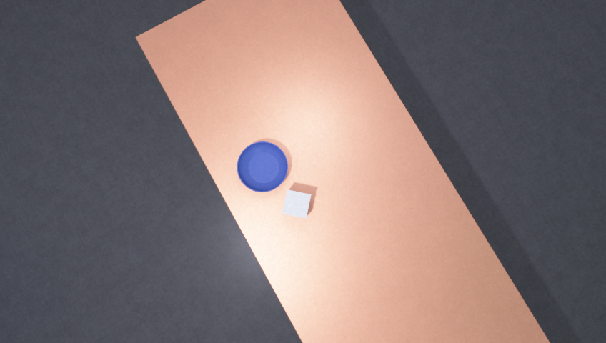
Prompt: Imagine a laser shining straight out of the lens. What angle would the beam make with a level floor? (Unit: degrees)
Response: About 85 degrees.

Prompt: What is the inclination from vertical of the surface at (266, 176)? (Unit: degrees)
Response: About 90 degrees.

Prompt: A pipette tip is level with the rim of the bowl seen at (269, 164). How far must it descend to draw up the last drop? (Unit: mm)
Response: About 27 millimetres.

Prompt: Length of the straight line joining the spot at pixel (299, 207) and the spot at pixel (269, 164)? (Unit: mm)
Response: About 148 millimetres.

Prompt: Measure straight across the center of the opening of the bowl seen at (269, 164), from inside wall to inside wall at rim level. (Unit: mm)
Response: About 127 millimetres.

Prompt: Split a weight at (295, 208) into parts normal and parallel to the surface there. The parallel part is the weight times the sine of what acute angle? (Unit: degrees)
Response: About 0 degrees.

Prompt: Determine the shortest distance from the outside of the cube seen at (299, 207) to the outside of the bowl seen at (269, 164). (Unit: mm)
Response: About 23 millimetres.

